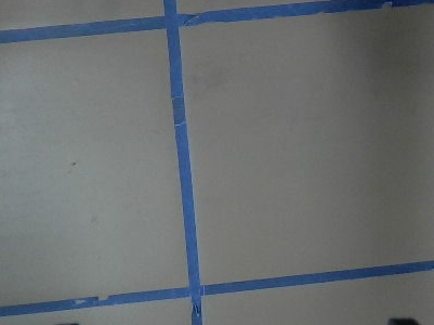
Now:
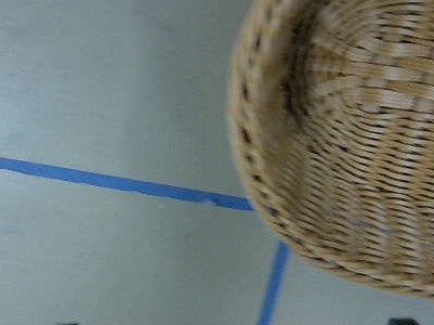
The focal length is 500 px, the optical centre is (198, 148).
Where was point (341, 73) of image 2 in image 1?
out of view
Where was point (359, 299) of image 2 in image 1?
out of view
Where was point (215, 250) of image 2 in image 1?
[398, 53]
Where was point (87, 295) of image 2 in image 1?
[294, 131]
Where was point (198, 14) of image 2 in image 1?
out of view
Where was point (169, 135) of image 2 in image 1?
out of view
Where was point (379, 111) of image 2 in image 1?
out of view
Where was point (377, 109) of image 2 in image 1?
out of view
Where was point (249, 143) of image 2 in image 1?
out of view
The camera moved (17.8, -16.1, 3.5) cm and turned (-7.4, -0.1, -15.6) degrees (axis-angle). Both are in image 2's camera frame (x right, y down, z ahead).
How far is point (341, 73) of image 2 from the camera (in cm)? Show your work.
Match in image 1: out of view, so can't triangulate
Estimated depth ≈ 31.0 cm
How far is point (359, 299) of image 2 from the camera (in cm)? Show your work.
Match in image 1: out of view, so can't triangulate
Estimated depth ≈ 38.8 cm
